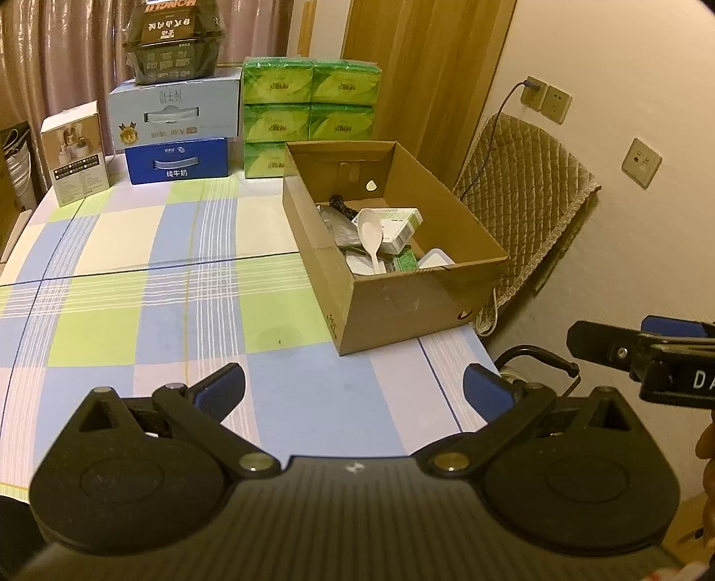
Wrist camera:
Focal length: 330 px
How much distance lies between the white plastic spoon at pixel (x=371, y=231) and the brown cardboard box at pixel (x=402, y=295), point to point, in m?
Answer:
0.132 meters
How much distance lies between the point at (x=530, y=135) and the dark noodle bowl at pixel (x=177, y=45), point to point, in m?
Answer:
0.857 meters
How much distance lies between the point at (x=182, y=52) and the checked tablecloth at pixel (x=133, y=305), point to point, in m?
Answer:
0.450 meters
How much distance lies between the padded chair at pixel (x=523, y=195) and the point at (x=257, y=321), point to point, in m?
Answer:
0.749 meters
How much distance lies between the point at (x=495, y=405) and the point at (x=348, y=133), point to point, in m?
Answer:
0.642 meters
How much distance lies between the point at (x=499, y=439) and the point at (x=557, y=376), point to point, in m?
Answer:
0.948 meters
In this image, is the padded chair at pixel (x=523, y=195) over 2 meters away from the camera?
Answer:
no
